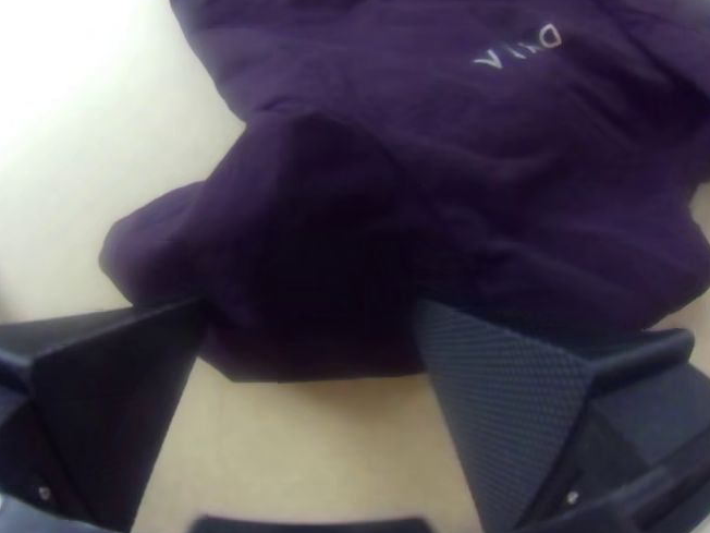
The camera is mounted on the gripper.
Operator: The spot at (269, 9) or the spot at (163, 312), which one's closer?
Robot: The closer one is the spot at (163, 312).
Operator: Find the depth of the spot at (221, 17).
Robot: 14.2 centimeters or so.
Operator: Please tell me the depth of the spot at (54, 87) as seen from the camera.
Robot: Maybe 14.7 centimeters.
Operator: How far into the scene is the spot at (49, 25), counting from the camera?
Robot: The depth is 14.5 centimeters.
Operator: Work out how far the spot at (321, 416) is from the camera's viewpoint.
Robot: Somewhere near 15.2 centimeters.
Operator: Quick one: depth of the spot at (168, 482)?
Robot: Its depth is about 15.1 centimeters.
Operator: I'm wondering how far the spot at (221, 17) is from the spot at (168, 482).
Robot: It's about 23.5 centimeters.
